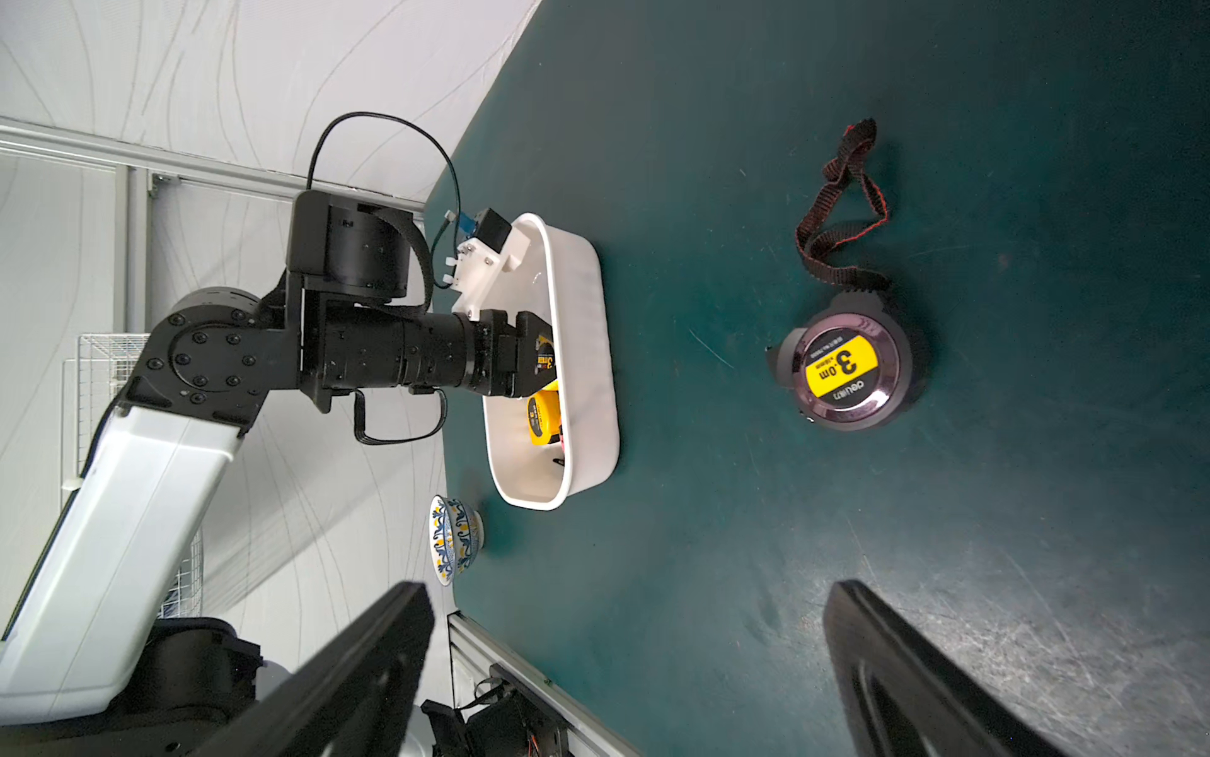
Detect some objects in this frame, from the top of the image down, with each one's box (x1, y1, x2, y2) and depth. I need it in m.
- black tape measure: [768, 119, 922, 430], 0.199 m
- yellow tape measure: [527, 389, 562, 446], 0.438 m
- blue patterned bowl: [430, 495, 483, 585], 0.590 m

